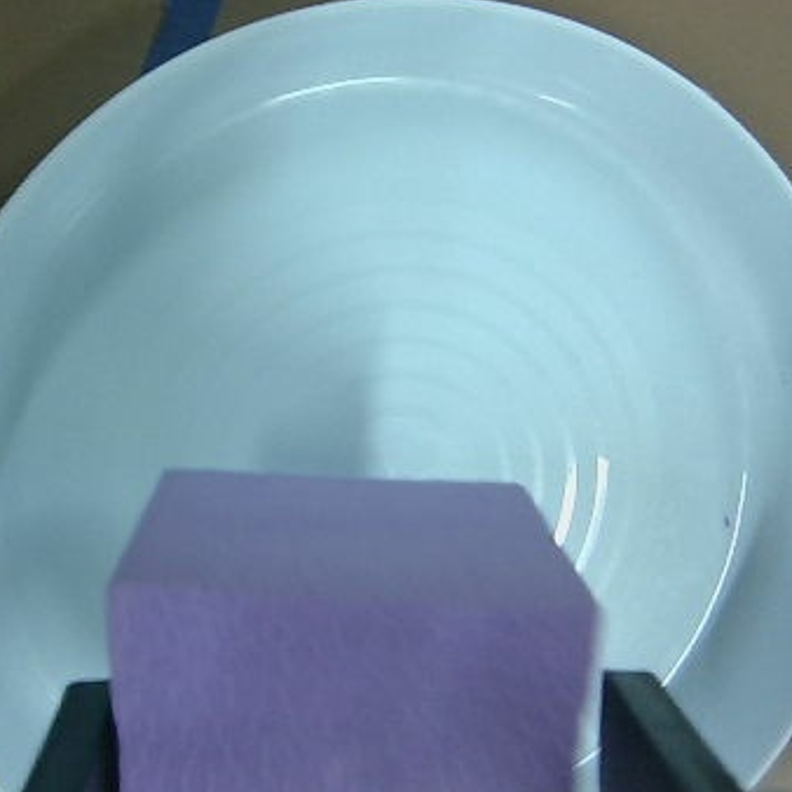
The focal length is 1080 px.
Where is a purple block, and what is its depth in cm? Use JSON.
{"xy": [345, 685], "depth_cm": 13.4}
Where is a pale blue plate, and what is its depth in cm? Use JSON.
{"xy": [460, 333], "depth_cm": 21.6}
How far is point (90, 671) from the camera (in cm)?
21.4
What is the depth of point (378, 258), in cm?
21.1
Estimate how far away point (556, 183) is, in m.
0.213
